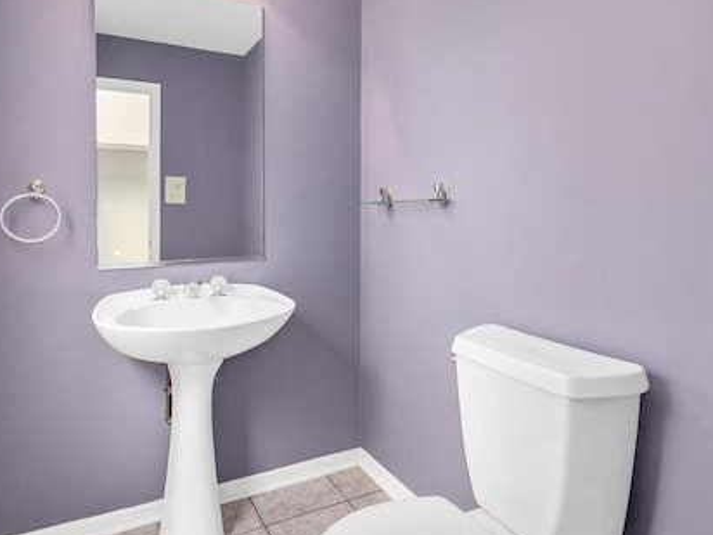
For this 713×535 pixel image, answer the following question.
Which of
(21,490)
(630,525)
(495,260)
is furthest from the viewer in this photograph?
(21,490)

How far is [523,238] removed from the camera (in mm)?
1384

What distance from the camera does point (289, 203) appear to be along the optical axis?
209 cm

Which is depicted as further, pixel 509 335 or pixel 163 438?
pixel 163 438

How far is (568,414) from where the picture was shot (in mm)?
1027

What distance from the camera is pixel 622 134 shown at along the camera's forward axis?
1089mm

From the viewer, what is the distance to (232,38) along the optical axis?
1909 mm

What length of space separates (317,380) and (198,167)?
1.06 m

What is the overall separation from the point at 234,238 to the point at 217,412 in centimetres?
71

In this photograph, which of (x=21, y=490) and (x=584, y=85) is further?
(x=21, y=490)

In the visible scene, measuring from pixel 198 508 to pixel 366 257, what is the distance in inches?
44.9

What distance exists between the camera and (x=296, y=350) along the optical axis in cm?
218

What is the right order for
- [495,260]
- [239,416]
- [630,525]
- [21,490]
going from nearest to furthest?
1. [630,525]
2. [495,260]
3. [21,490]
4. [239,416]

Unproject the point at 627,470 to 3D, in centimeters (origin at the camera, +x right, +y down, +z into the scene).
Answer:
(57, 42, 107)

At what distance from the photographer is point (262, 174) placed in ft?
6.64

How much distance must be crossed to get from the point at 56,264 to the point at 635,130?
6.01 ft

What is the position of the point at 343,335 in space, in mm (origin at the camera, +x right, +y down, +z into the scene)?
(-58, 298, 2271)

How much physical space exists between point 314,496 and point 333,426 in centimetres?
29

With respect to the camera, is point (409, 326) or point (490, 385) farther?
point (409, 326)

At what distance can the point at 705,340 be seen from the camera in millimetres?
980

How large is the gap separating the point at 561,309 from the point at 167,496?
1.47 meters

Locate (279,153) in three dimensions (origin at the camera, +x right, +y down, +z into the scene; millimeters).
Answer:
(-330, -497, 2044)

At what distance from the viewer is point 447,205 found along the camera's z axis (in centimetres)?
168
